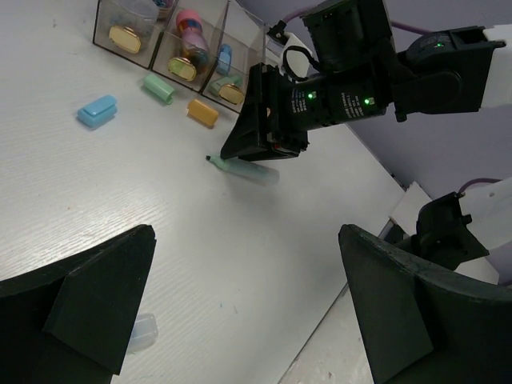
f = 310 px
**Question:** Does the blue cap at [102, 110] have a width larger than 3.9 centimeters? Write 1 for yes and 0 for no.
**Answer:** 0

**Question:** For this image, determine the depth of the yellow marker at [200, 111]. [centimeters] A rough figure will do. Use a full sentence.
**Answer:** The camera sees the yellow marker at [200, 111] at a depth of 44 centimeters.

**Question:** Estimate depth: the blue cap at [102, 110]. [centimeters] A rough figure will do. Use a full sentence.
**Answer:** The z-distance from the camera to the blue cap at [102, 110] is 35 centimeters.

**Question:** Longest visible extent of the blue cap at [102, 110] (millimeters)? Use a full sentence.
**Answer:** Physically, the blue cap at [102, 110] is about 42 millimeters in length.

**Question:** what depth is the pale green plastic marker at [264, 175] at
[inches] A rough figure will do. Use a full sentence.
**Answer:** The camera sees the pale green plastic marker at [264, 175] at a depth of 18 inches.

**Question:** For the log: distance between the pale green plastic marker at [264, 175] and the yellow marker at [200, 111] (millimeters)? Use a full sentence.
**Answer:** The distance separating the pale green plastic marker at [264, 175] and the yellow marker at [200, 111] is roughly 127 millimeters.

